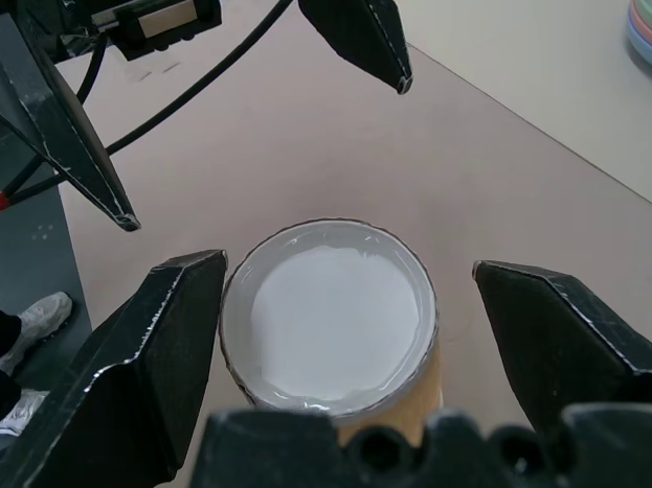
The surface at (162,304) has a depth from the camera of 67 mm.
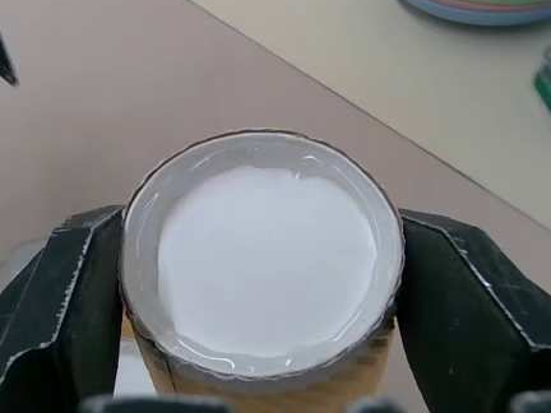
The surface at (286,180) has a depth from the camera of 100 mm.
